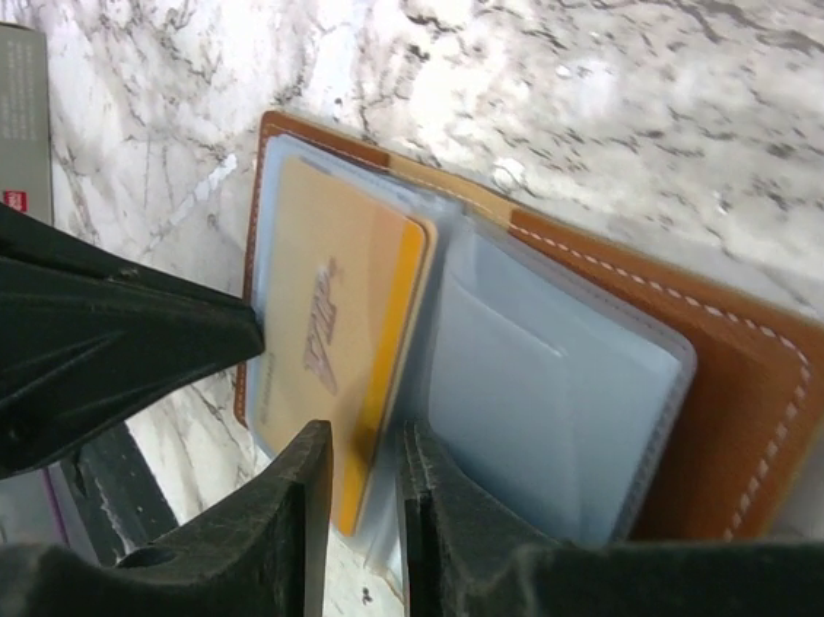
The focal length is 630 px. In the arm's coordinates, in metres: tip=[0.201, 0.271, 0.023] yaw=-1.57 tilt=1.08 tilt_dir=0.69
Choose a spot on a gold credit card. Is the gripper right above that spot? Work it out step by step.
Gold credit card: at (353, 251)
Where the gripper would land: (366, 432)
Gap right in the picture ≈ -0.002 m
Gap up in the picture ≈ 0.042 m
Picture right, in the arm's axes = (cos(yaw), sin(yaw)) = (cos(-1.57), sin(-1.57)) = (0.001, -1.000)
Picture up, in the arm's axes = (-sin(yaw), cos(yaw)) = (1.000, 0.001)
Move = gap right × picture right + gap up × picture up = -0.002 × (0.001, -1.000) + 0.042 × (1.000, 0.001) = (0.042, 0.002) m
Goal = tip + move = (0.201, 0.271) + (0.042, 0.002) = (0.243, 0.273) m
Length of the move = √(0.042² + 0.002²) = 0.042 m
Lined up (within 0.02 m)? 0.042 ≥ 0.02, so no
